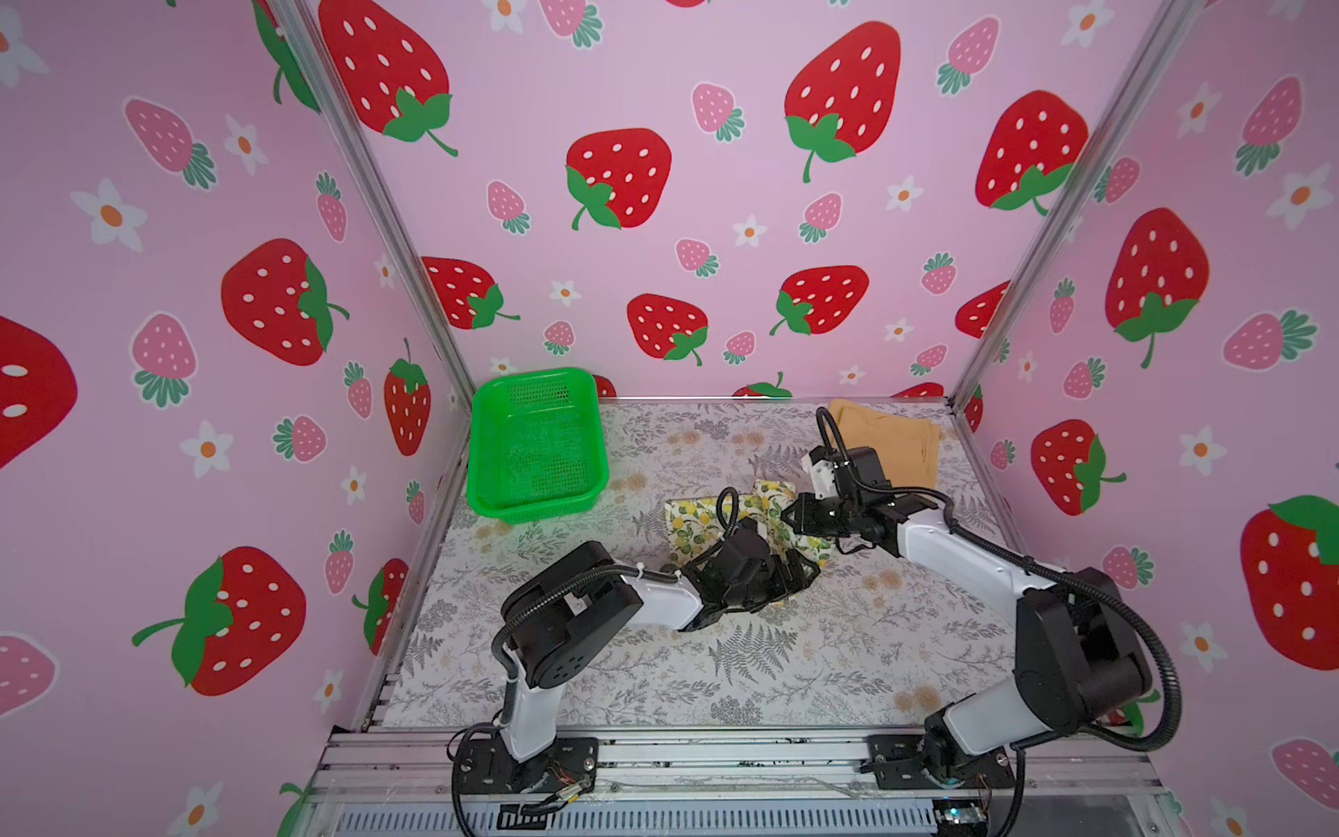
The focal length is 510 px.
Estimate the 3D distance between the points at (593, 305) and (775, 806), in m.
0.952
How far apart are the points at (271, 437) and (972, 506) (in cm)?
120.8
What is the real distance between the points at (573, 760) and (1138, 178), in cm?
122.4
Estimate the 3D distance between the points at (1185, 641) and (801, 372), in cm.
80.4
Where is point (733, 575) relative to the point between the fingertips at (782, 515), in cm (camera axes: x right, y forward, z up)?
-10.2, -16.9, -6.5
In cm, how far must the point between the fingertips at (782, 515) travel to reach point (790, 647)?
22.4
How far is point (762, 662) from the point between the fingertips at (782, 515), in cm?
24.8
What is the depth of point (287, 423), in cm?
69.9
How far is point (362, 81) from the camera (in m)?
0.769
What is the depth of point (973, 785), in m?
0.733
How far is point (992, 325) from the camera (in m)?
1.102
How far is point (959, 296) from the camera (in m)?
1.067
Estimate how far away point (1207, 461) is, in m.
0.666
